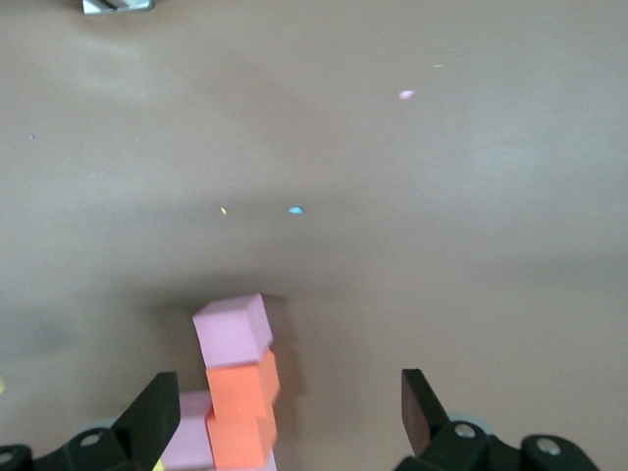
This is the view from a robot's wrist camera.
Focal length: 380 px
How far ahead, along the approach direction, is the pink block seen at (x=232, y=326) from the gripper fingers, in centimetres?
about 23.4 centimetres

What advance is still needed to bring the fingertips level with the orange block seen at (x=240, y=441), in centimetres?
about 23.4 centimetres

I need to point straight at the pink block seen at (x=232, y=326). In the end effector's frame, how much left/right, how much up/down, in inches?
3.0 inches to the left and 2.5 inches down

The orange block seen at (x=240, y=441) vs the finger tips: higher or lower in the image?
lower

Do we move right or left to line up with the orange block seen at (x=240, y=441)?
left

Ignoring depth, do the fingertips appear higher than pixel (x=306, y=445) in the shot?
yes

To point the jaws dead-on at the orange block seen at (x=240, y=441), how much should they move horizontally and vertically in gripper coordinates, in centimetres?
7.0 centimetres to the left and 19.5 centimetres down

